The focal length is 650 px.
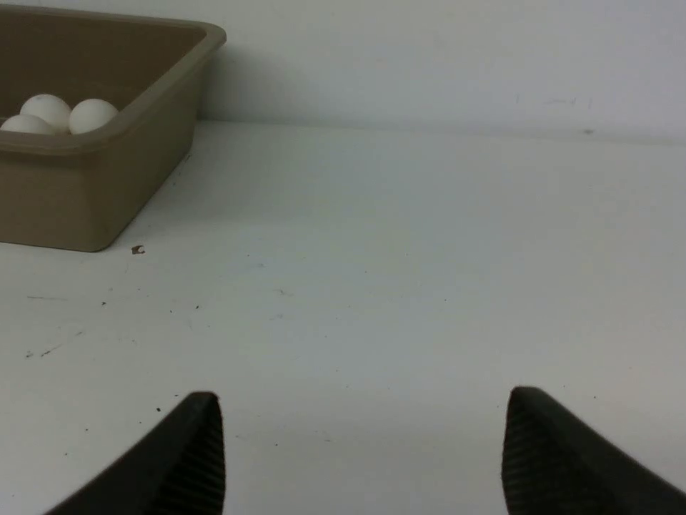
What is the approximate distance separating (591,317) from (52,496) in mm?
295

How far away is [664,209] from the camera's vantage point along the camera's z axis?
1.584ft

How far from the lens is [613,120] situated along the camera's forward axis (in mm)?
578

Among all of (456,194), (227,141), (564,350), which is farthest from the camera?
(227,141)

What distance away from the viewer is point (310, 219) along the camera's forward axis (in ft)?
1.502

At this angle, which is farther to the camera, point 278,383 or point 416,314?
point 416,314

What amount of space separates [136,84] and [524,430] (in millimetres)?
509

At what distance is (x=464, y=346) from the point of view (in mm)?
355

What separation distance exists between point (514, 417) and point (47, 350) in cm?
29.9

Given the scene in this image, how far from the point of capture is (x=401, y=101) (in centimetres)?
57.9

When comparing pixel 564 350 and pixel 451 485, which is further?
pixel 564 350

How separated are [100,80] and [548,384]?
42.9cm

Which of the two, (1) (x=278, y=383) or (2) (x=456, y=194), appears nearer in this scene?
(1) (x=278, y=383)

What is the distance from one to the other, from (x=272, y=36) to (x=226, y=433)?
36.8 centimetres

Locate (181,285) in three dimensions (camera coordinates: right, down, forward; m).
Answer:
(-0.098, 0.017, 0.393)

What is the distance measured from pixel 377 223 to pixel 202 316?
148 millimetres

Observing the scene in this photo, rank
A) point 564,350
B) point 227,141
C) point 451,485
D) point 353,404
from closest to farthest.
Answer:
1. point 451,485
2. point 353,404
3. point 564,350
4. point 227,141

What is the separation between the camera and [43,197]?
0.381 metres

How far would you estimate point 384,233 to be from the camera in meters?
0.446

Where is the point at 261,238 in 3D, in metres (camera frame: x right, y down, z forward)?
(-0.055, -0.013, 0.437)

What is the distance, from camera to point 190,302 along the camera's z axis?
1.242 ft

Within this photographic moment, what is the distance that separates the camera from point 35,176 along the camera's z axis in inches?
14.46

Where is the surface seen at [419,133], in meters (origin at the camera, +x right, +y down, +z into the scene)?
(0.068, -0.110, 0.579)
